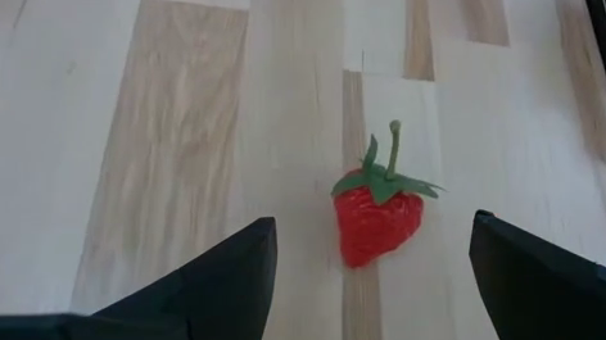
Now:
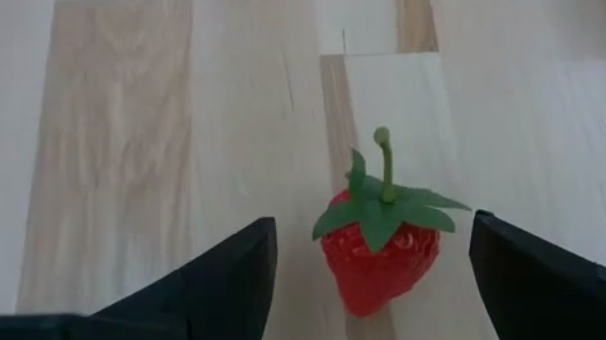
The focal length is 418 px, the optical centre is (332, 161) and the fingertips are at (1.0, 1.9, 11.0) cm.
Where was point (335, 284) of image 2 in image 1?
[339, 235]
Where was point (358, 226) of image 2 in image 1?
[367, 188]
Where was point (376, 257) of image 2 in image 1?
[377, 214]
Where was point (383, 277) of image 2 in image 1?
[377, 234]
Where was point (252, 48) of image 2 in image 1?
[291, 56]
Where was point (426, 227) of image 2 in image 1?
[417, 195]
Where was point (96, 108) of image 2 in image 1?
[165, 83]
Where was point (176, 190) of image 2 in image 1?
[222, 155]
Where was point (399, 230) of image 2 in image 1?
[397, 195]
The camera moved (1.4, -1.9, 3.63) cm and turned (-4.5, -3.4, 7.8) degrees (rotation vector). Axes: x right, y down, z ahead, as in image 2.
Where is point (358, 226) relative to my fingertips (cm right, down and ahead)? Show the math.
Match in image 1: (367, 188)
Lens distortion: small
Without the rotation = (367, 188) rotated by (4.5, 3.4, -7.8) degrees = (393, 149)
Shift in y = 149 − 226 = -77 px
Pixels from centre = 149 − 161 = -12 px
Depth = (focal length × move down − pixels from centre × move ahead) / shift = (418 × (-1.9) − (-12) × 3.63) / (-77) = (-794.2 − (-43.56)) / (-77) = -750.64 / (-77) = 9.7 cm
Right of the camera = (x − centre x) × depth / focal length = (358 − 332) × 9.7 / 418 = 0.6 cm
Down from the camera = (y − centre y) × depth / focal length = (226 − 161) × 9.7 / 418 = 1.5 cm
From the fingertips = (right, down, depth) − fingertips = (0.6, 1.5, 9.7) − (1.0, 1.9, 11.0) = (-0.4, -0.4, -1.3) cm
Would the fingertips close on that exact spot? yes
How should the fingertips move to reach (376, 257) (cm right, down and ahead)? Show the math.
Match in image 1: (377, 214)
Lens distortion: small
Without the rotation = (377, 214) rotated by (4.5, 3.4, -7.8) degrees = (406, 173)
Shift in y = 173 − 257 = -84 px
Pixels from centre = 173 − 161 = 12 px
Depth = (focal length × move down − pixels from centre × move ahead) / shift = (418 × (-1.9) − 12 × 3.63) / (-84) = (-794.2 − 43.56) / (-84) = -837.76 / (-84) = 10.0 cm
Right of the camera = (x − centre x) × depth / focal length = (376 − 332) × 10.0 / 418 = 1.1 cm
Down from the camera = (y − centre y) × depth / focal length = (257 − 161) × 10.0 / 418 = 2.3 cm
From the fingertips = (right, down, depth) − fingertips = (1.1, 2.3, 10.0) − (1.0, 1.9, 11.0) = (0.1, 0.4, -1.0) cm
Would the fingertips close on that exact spot? yes
